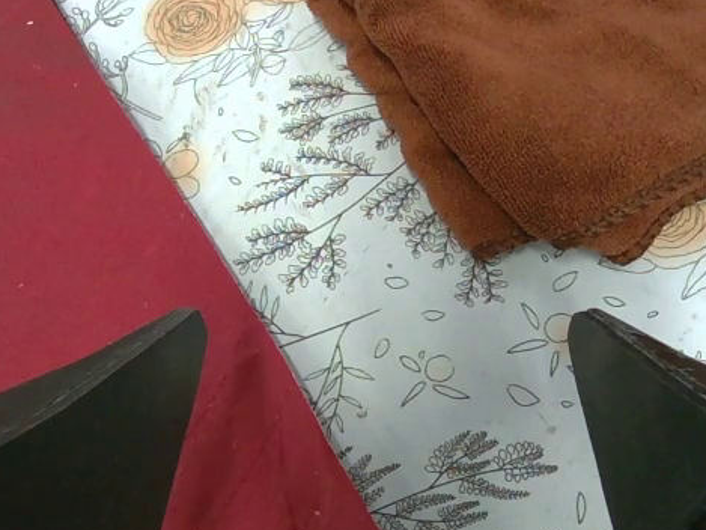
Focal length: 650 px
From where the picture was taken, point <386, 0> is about 19 cm away.
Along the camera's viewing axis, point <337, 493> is 17 cm out.
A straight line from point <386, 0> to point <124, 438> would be 14 cm long.
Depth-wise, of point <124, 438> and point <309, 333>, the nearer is point <124, 438>.
